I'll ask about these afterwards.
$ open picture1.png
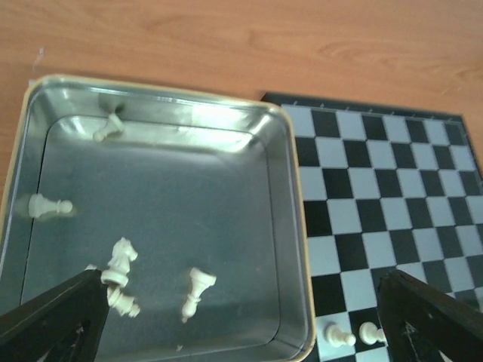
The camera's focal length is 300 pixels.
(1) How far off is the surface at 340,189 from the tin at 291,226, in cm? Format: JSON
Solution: {"value_cm": 8.2}
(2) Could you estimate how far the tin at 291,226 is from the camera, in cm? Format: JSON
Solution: {"value_cm": 22.7}
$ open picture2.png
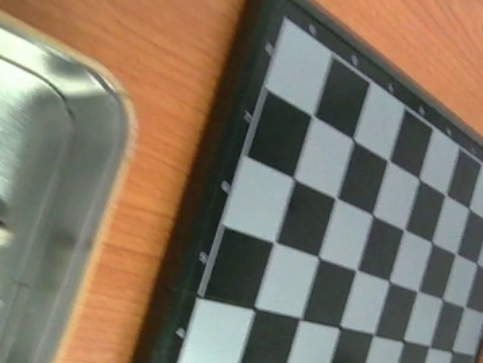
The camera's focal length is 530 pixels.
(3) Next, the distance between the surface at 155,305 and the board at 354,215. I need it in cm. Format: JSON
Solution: {"value_cm": 11.8}
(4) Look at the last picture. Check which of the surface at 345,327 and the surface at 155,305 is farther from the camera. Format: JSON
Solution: {"value": "surface at 345,327"}
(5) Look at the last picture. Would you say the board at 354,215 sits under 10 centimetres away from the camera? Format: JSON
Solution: {"value": false}
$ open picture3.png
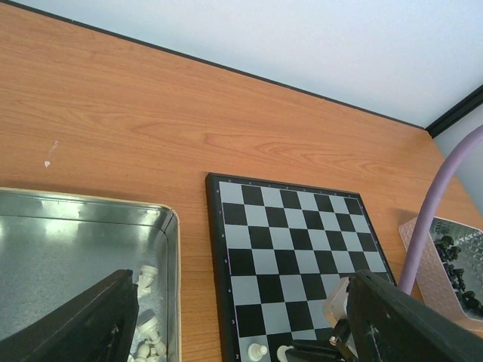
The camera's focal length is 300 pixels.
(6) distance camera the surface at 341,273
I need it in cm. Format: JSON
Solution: {"value_cm": 40.2}
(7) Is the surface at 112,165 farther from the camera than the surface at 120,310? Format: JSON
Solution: {"value": true}
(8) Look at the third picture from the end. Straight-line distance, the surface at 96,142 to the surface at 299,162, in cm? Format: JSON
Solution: {"value_cm": 17.3}
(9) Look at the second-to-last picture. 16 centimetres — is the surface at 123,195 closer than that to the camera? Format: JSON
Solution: {"value": false}
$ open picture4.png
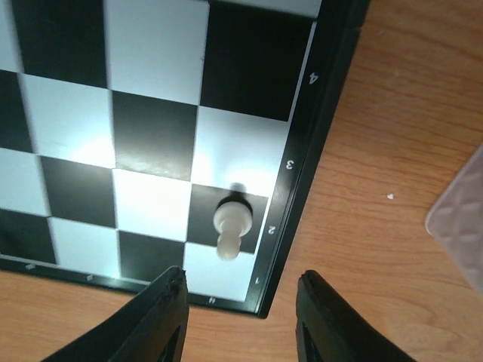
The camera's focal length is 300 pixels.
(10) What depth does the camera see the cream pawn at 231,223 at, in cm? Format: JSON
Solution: {"value_cm": 11.6}
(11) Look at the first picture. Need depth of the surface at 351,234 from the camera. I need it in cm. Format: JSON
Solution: {"value_cm": 26.7}
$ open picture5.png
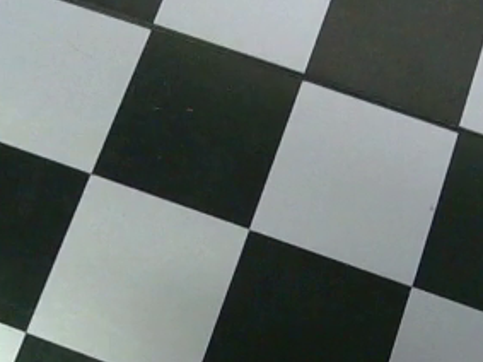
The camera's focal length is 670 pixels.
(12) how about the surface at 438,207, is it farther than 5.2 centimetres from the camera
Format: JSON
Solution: {"value": true}
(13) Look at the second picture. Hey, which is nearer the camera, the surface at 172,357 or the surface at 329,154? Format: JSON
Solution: {"value": "surface at 172,357"}
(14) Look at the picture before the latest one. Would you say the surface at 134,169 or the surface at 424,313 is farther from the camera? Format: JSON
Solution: {"value": "surface at 424,313"}
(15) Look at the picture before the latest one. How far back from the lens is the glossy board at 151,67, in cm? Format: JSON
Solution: {"value_cm": 9.8}
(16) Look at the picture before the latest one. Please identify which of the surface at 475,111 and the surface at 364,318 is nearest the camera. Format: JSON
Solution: {"value": "surface at 475,111"}
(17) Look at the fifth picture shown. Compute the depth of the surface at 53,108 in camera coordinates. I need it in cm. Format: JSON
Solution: {"value_cm": 13.0}
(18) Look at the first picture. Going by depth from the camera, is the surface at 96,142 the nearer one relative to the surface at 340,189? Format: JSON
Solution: {"value": true}
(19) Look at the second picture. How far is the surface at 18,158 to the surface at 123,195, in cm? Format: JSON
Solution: {"value_cm": 4.4}
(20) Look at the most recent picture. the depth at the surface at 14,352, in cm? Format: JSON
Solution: {"value_cm": 11.6}
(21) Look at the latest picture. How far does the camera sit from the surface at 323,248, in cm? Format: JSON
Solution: {"value_cm": 12.4}
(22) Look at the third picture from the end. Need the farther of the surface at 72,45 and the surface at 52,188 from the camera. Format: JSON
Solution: {"value": "surface at 72,45"}
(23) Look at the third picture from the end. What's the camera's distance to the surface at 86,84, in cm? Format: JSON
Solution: {"value_cm": 42.0}
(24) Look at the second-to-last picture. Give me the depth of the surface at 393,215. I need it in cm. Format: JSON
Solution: {"value_cm": 13.7}
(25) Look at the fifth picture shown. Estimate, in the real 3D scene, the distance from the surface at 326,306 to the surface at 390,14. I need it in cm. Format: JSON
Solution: {"value_cm": 6.0}
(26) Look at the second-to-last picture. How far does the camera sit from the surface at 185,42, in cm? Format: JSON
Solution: {"value_cm": 9.3}
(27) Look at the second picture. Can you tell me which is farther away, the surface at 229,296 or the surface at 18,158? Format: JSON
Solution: {"value": "surface at 229,296"}
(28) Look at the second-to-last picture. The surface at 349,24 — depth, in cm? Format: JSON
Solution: {"value_cm": 8.8}
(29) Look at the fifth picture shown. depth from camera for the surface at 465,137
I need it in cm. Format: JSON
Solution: {"value_cm": 13.1}
